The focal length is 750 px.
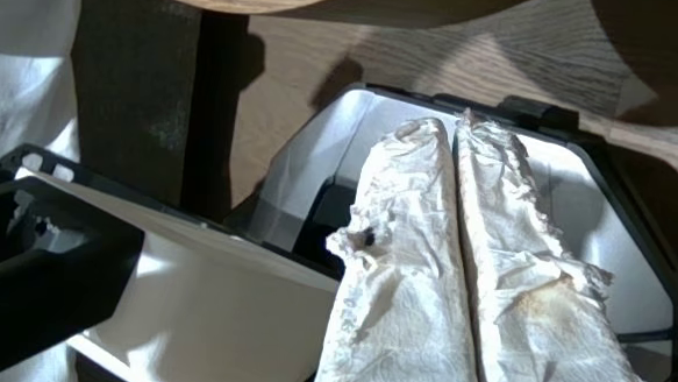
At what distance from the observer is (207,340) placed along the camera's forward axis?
36.4 centimetres

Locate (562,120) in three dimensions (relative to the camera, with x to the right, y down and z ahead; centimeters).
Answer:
(26.2, -8.2, 85.5)

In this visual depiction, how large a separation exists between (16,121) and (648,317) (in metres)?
0.691

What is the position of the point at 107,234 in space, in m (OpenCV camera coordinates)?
(-0.102, 0.019, 0.339)

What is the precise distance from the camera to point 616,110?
33.19 inches

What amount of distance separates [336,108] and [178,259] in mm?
432

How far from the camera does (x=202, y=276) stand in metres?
0.351

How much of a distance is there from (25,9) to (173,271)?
60.7 cm

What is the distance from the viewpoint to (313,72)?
1.096 meters

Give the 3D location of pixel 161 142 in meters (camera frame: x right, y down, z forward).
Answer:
(-0.246, -0.068, 1.065)

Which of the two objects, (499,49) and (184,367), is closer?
(184,367)

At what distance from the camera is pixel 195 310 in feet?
1.156

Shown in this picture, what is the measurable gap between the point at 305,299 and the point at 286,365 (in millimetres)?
37

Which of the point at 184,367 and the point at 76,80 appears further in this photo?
the point at 76,80

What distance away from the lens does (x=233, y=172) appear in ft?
4.025

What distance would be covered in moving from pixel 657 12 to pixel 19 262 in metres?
0.721

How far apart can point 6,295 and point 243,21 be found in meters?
0.900

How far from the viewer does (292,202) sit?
0.809 m

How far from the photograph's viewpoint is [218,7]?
368 mm

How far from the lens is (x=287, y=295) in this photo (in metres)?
0.407

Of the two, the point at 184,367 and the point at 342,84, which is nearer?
the point at 184,367
